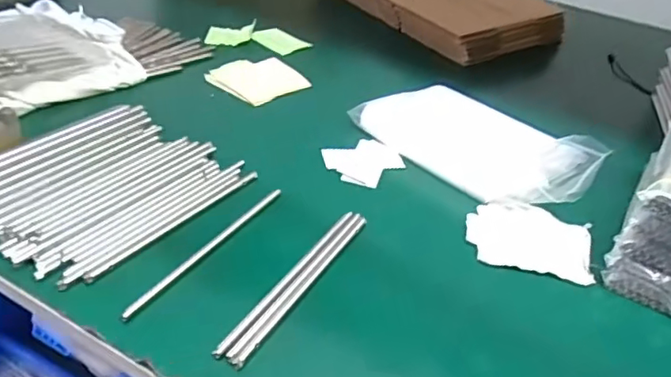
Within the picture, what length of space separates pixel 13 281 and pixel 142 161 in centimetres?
18.8

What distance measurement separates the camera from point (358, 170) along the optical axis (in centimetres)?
68.6

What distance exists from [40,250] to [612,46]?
0.94 m

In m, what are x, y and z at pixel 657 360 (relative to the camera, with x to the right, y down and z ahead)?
(0.288, 0.154, 0.528)

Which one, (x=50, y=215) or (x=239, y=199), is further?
(x=239, y=199)

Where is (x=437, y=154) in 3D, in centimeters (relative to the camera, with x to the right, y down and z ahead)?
(12.5, -4.2, 72.1)

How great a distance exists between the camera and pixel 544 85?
1.03m

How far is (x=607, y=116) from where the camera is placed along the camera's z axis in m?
0.94

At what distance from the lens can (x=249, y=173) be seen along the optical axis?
64.9cm

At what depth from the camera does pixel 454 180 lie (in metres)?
0.70

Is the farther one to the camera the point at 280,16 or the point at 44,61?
the point at 280,16

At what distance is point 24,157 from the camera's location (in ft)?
1.93

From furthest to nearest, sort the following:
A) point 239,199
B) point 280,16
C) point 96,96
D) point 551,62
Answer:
point 280,16 > point 551,62 > point 96,96 > point 239,199

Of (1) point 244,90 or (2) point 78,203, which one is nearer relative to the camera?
(2) point 78,203

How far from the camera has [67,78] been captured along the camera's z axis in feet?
2.40

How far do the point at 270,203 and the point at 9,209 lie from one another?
0.24 m

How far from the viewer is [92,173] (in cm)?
60.8

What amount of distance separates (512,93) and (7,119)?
2.605ft

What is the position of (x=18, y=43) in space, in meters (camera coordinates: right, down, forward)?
(-0.411, -0.187, 0.764)

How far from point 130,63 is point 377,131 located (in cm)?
33.8

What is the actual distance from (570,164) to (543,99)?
33.1 cm

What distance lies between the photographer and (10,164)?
0.57m

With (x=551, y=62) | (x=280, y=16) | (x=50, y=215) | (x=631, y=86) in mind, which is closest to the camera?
(x=50, y=215)
